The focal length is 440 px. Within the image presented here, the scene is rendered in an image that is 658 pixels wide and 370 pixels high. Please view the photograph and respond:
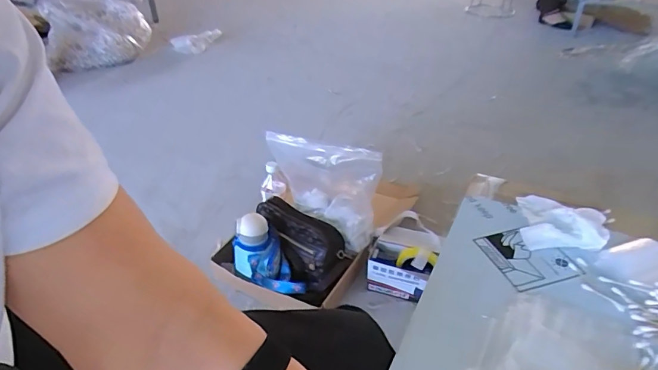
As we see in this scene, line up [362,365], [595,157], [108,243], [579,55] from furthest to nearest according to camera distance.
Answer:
[579,55] > [595,157] > [362,365] > [108,243]

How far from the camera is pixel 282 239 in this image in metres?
1.072

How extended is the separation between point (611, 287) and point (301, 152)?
2.186 feet

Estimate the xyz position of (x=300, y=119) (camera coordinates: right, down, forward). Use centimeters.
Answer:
(-14.2, -32.9, 220.0)

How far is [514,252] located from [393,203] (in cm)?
84.8

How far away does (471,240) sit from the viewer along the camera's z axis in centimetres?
55.6

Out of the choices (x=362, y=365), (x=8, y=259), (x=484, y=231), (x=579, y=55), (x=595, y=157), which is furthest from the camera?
(x=579, y=55)

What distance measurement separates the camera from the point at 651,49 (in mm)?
2110

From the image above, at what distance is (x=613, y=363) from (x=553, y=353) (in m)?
0.051

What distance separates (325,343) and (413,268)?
60.8 centimetres

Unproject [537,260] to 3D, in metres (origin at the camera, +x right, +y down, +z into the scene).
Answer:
(0.248, 0.090, 0.523)

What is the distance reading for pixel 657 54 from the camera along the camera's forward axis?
2.084m

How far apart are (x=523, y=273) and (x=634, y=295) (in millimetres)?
108

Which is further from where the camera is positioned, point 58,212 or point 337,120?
point 337,120

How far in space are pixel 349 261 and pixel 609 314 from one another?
0.666 m

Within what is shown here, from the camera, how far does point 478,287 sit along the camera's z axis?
0.486 m

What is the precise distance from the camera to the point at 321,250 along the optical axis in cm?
101.6

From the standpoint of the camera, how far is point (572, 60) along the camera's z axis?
2.244m

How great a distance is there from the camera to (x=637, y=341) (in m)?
0.423

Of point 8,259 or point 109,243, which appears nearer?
point 8,259

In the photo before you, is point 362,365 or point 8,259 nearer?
point 8,259

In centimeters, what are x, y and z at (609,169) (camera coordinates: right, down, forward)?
(103.4, -5.6, 162.3)

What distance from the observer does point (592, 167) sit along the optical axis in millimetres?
1647
